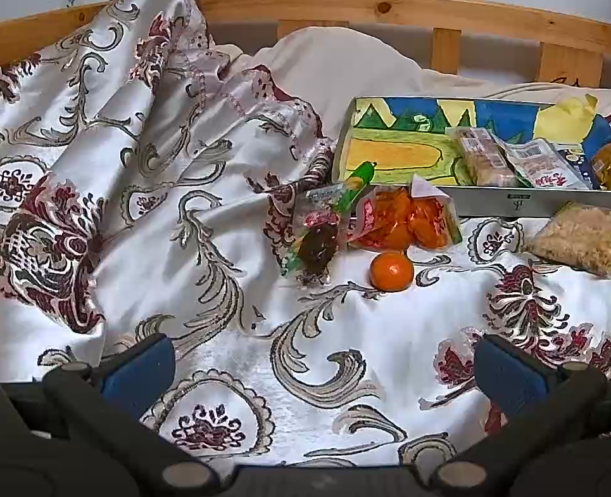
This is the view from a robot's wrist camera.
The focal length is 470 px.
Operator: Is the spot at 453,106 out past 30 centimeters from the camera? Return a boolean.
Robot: true
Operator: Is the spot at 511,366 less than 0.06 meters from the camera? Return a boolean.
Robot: false
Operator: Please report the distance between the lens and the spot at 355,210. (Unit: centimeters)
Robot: 40.6 centimeters
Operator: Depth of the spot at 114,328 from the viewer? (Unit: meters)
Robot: 0.286 meters
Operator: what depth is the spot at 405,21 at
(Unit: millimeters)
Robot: 686 millimeters
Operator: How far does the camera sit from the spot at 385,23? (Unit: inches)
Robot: 27.3 inches
